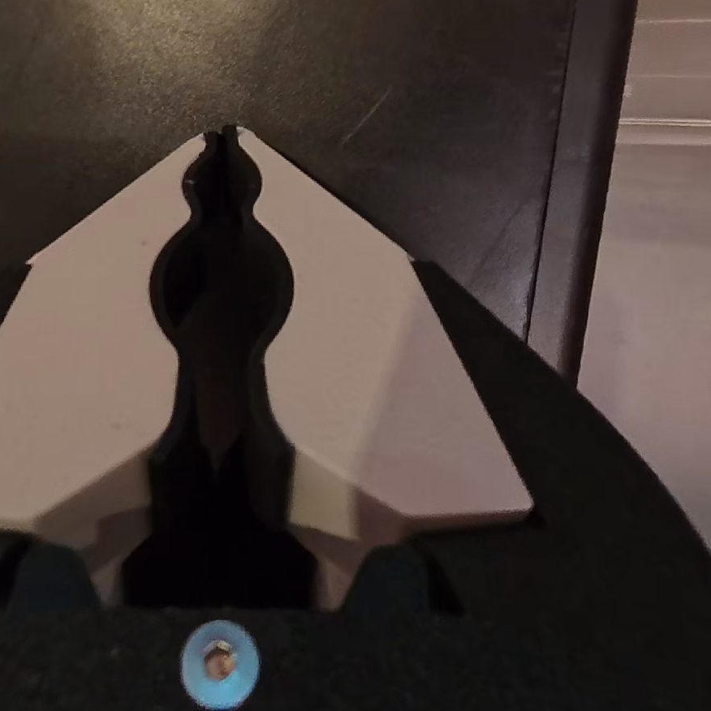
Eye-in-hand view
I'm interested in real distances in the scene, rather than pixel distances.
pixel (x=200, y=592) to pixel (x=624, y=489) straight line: 12.4 centimeters
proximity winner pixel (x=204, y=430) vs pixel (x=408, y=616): Pixel (x=408, y=616)
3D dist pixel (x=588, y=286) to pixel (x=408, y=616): 11.4 centimeters
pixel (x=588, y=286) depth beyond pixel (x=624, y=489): 8.0 centimeters
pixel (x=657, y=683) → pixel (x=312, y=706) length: 2.8 centimeters
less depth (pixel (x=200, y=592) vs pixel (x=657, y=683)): Pixel (x=657, y=683)
